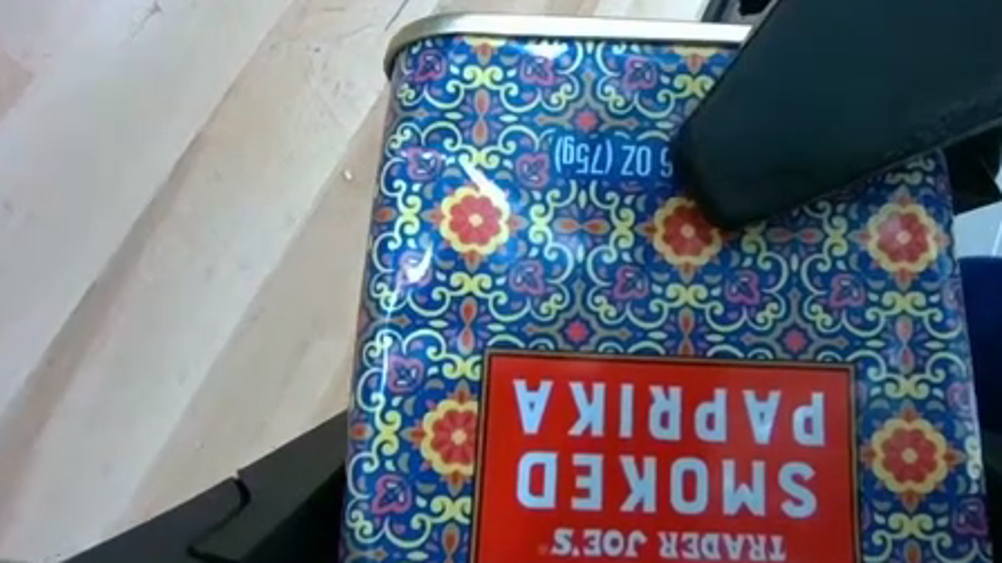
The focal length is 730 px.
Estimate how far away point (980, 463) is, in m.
0.070
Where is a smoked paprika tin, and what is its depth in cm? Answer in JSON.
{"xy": [664, 447], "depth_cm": 6.7}
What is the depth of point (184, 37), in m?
0.234
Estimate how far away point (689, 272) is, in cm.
6.9
